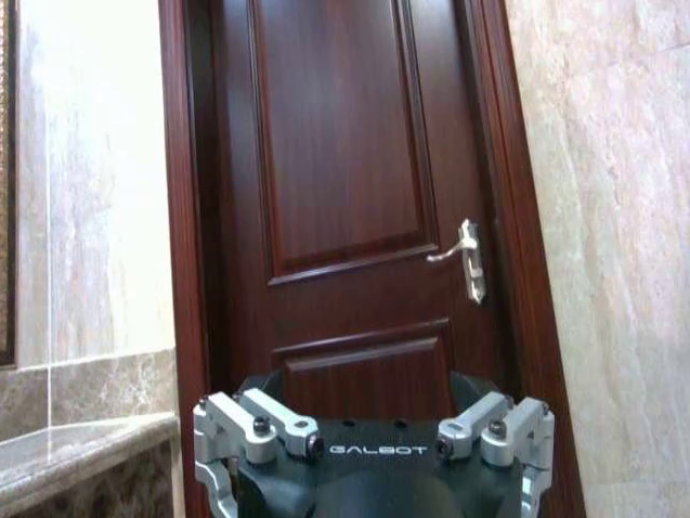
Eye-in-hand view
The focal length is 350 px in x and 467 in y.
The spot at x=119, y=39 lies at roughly 1.030m from the camera.
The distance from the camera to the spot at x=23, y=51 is 1.034m.
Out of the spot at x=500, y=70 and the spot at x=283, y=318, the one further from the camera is the spot at x=283, y=318.
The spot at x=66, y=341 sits 0.955m from the camera.
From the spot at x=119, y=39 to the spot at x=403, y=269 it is 0.954m.
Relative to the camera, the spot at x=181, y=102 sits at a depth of 0.938m.
